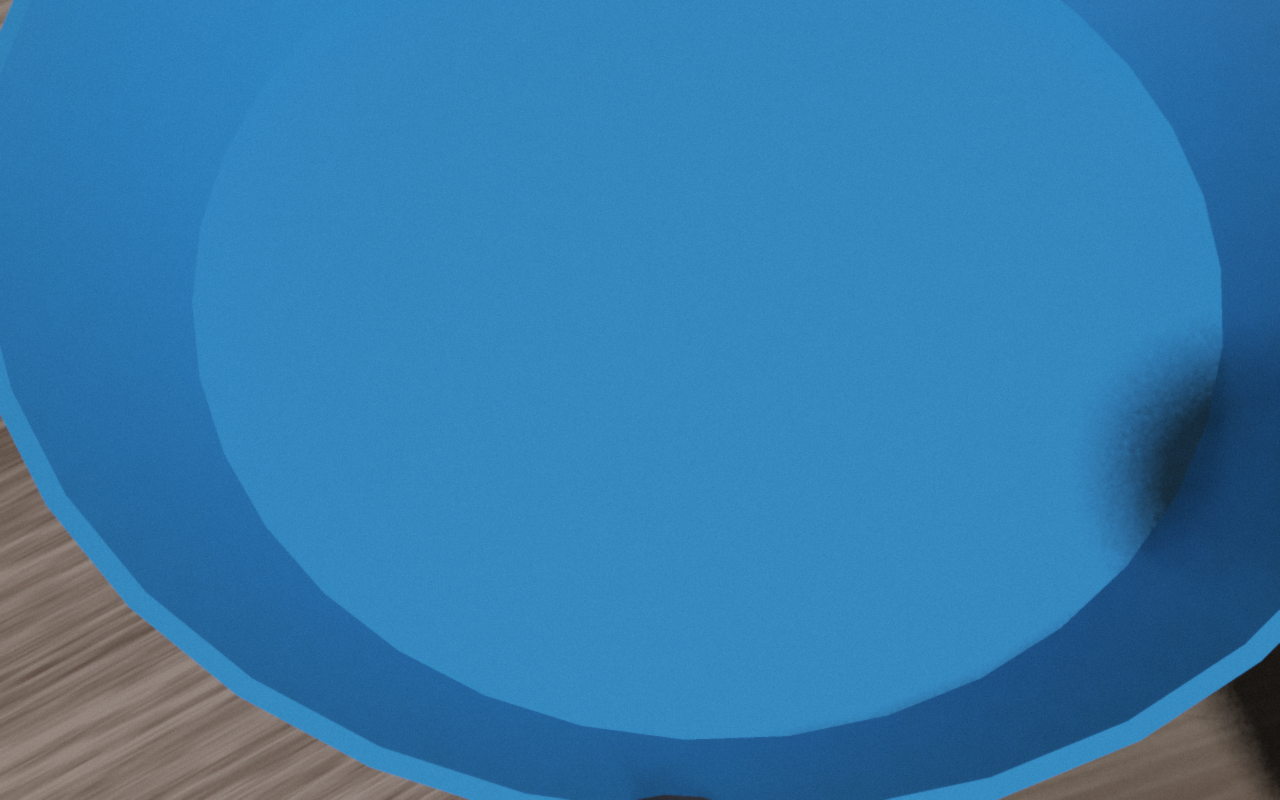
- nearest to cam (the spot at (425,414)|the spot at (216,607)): The spot at (216,607).
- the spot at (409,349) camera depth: 310 mm.
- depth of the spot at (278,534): 293 mm.
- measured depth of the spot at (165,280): 311 mm.
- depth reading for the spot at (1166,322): 312 mm.
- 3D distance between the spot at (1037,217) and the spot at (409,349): 117 mm.
